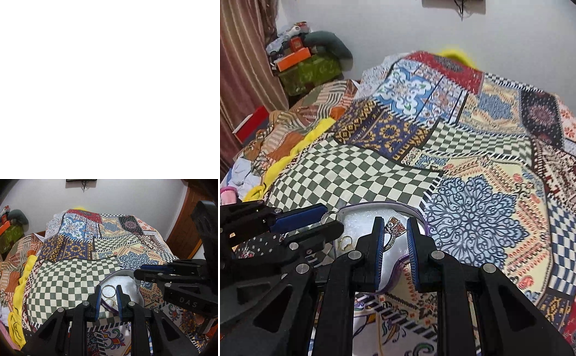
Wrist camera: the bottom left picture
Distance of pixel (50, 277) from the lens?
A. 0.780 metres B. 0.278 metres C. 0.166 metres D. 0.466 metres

C. 0.166 metres

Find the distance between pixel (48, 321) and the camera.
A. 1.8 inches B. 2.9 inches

A. 1.8 inches

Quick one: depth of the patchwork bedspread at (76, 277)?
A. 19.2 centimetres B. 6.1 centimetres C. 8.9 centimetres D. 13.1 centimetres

A. 19.2 centimetres

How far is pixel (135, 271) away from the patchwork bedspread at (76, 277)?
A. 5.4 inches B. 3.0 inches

A. 5.4 inches

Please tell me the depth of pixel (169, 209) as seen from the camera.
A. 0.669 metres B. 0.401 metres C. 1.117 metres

C. 1.117 metres

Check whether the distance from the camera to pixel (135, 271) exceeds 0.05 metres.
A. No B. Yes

B. Yes

